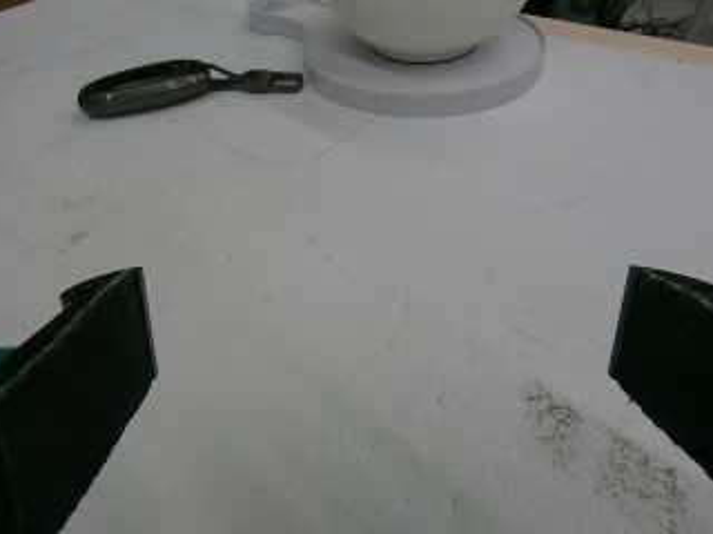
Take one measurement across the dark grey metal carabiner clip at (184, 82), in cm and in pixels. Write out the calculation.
Actual size ~ 12.8 cm
Opposite edges: (80, 96), (274, 71)
Apparent size = sqrt((274 - 80)**2 + (96 - 71)**2) = 196 px
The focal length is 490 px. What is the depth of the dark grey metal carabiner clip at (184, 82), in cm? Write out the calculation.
Distance = focal length * actual size / apparent size = 490 * 12.8 / 196 = 32.0 cm
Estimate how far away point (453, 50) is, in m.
0.290
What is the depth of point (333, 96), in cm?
30.7
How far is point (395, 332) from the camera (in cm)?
17.9
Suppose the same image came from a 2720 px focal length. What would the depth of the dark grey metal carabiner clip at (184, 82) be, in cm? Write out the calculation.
Distance = focal length * actual size / apparent size = 2720 * 12.8 / 196 = 177.6 cm
